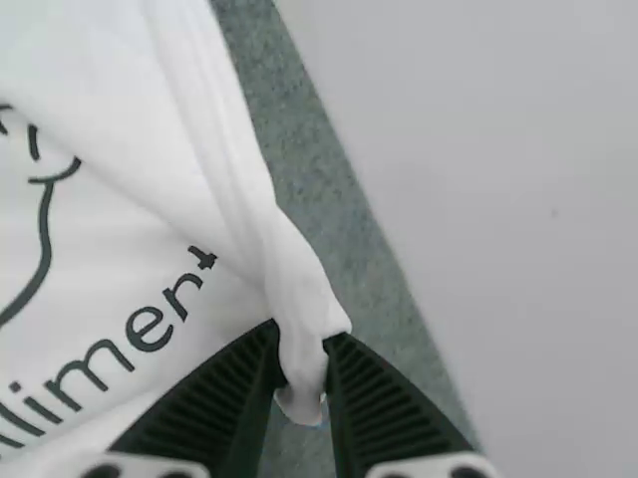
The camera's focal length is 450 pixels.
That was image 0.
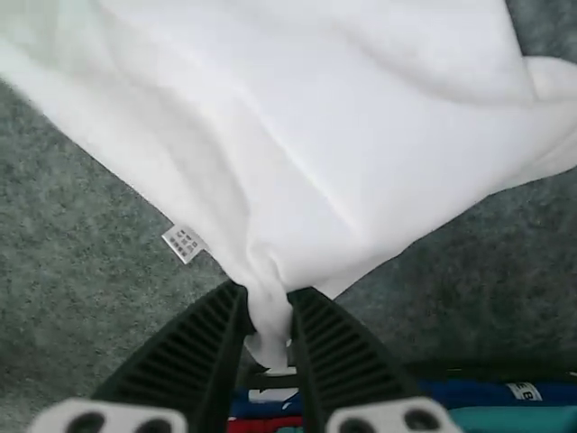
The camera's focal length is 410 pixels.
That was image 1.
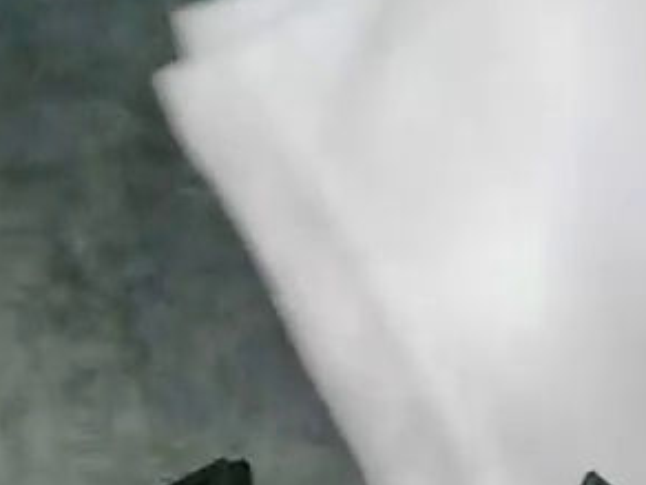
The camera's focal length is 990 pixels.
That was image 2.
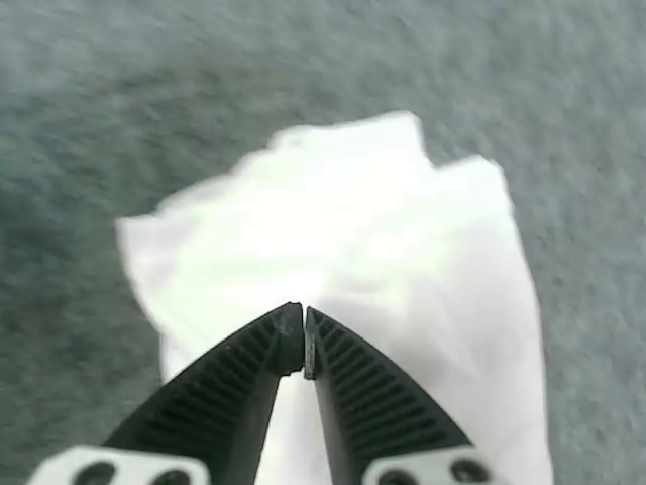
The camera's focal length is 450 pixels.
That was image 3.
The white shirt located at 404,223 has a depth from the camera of 18.5cm.
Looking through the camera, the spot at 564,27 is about 19.6cm away.
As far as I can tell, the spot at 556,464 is 20.9cm from the camera.
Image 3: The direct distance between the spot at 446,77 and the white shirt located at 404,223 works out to 6.2cm.
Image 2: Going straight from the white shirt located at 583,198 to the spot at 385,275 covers 3.2cm.
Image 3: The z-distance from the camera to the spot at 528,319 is 20.0cm.
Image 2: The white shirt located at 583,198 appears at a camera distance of 15.1cm.
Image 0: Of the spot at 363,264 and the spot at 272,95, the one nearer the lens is the spot at 272,95.
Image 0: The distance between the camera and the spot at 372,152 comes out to 34.4cm.
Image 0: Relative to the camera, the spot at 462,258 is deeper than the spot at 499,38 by 8.1cm.
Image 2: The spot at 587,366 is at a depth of 16.4cm.
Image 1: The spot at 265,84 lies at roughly 12.8cm from the camera.
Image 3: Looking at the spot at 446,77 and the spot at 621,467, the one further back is the spot at 621,467.
